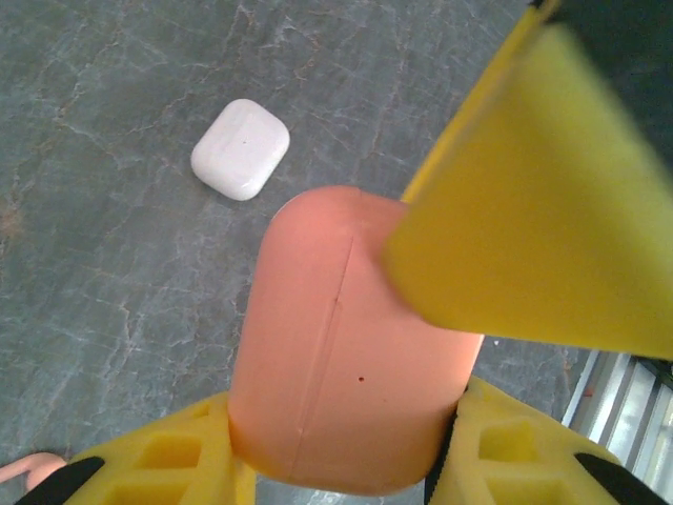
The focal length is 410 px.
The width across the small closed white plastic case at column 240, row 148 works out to 44mm.
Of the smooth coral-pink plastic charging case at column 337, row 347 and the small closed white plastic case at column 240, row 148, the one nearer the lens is the smooth coral-pink plastic charging case.
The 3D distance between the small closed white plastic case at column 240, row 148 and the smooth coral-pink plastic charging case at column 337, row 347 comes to 195mm.
